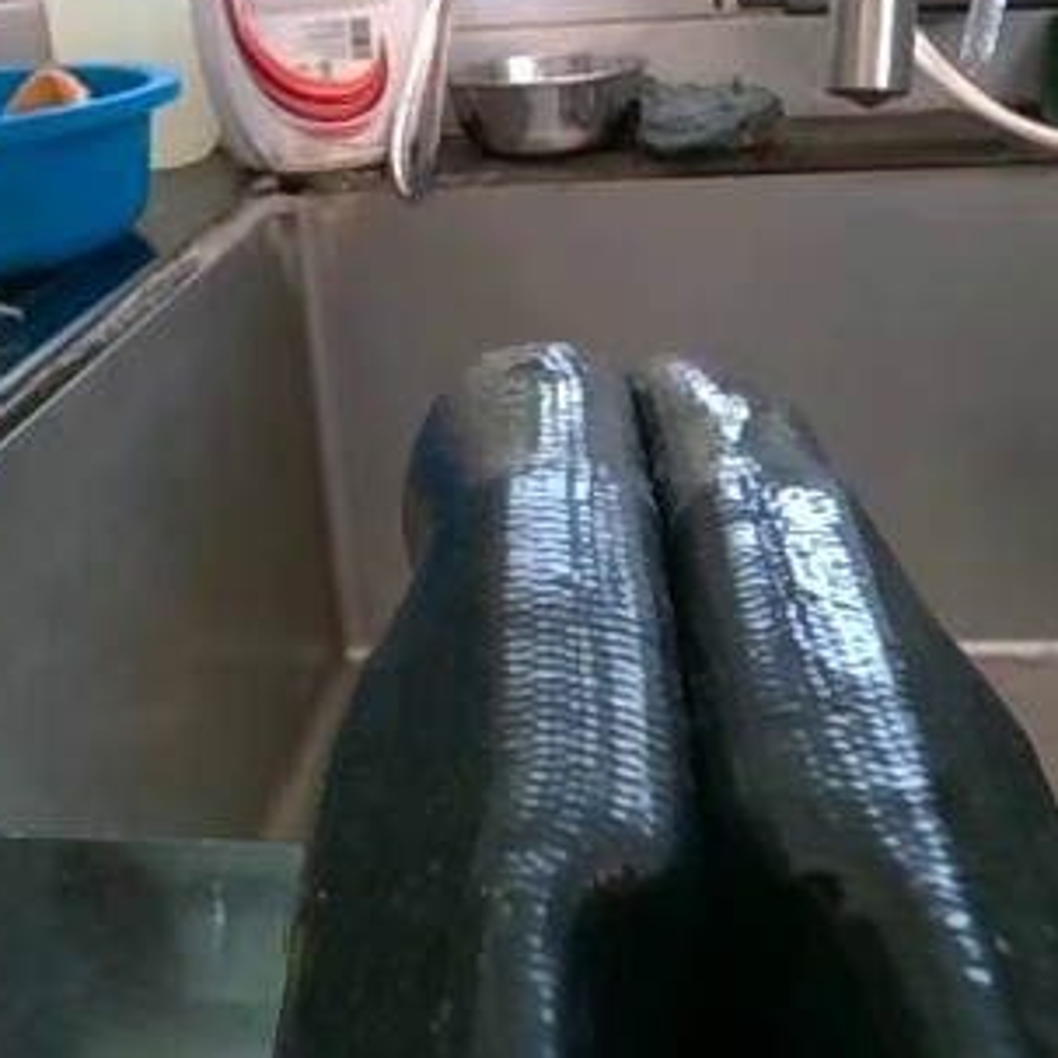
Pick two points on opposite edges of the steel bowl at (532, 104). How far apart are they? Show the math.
Physical size ≈ 7.8 cm
Opposite edges: (452, 104), (637, 104)
Apparent size = 637 − 452 = 185 px
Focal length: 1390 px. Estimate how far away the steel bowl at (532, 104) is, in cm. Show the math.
Depth = focal length × physical size ÷ apparent size = 1390 × 7.8 ÷ 185 = 58.6 cm
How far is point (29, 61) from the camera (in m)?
0.614
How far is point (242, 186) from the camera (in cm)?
55.8
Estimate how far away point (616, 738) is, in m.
0.061
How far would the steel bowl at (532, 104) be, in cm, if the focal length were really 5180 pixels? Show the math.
Depth = focal length × physical size ÷ apparent size = 5180 × 7.8 ÷ 185 = 218.4 cm
